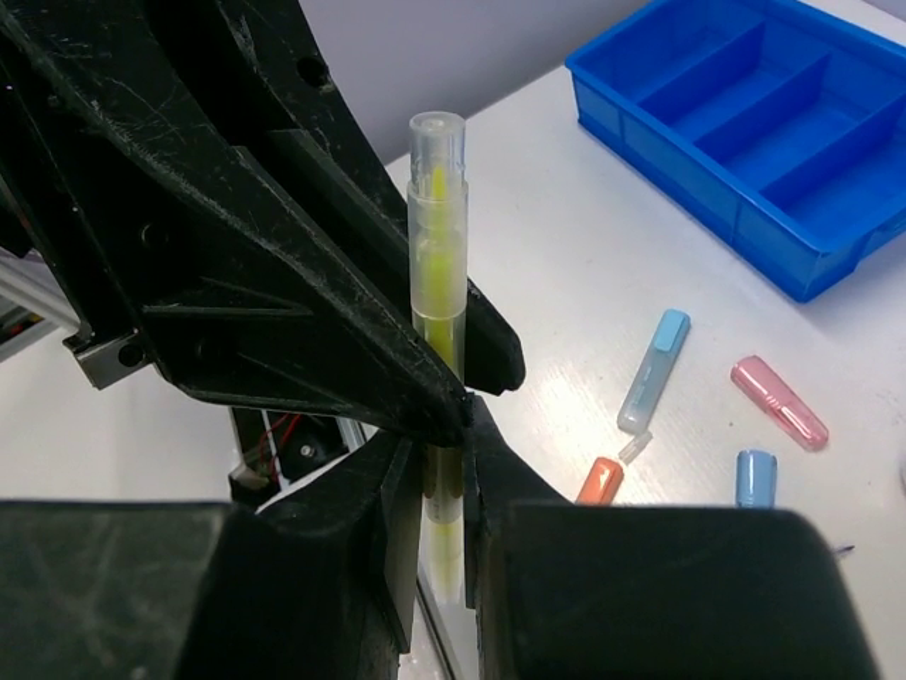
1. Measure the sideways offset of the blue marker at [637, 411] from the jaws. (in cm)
right 14.9 cm
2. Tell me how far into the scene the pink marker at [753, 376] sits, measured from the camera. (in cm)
44.7 cm
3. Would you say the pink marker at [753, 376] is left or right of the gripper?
right
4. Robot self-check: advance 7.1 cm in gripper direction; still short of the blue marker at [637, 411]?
yes
